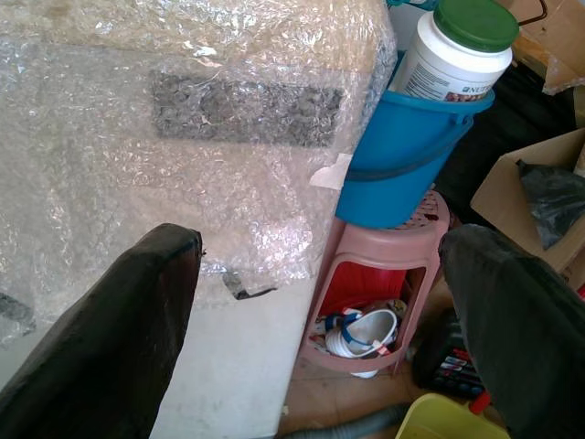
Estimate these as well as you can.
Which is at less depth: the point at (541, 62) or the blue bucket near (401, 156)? The blue bucket near (401, 156)
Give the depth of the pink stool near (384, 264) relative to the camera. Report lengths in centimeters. 70.1 cm
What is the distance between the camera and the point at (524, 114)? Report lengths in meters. 0.801 m
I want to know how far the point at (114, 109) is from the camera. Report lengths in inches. 10.3 in
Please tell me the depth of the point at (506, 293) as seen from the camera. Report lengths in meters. 0.072 m
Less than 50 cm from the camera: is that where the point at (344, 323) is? No
